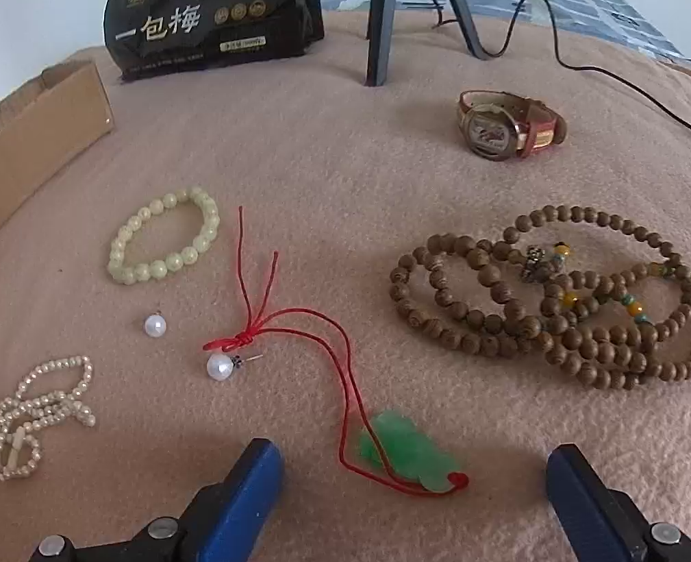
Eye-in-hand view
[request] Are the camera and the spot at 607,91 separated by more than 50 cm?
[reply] No.
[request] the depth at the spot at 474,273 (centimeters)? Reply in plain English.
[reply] Estimated at 15.2 cm.
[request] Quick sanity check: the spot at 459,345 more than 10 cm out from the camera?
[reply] Yes.
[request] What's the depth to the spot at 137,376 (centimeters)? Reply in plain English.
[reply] Depth: 14.0 cm.
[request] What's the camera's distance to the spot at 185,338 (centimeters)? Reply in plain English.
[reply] It's 14.8 cm away.
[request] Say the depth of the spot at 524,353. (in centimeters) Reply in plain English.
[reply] 12.8 cm.
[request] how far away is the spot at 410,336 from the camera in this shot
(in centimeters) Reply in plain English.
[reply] 13.8 cm from the camera.
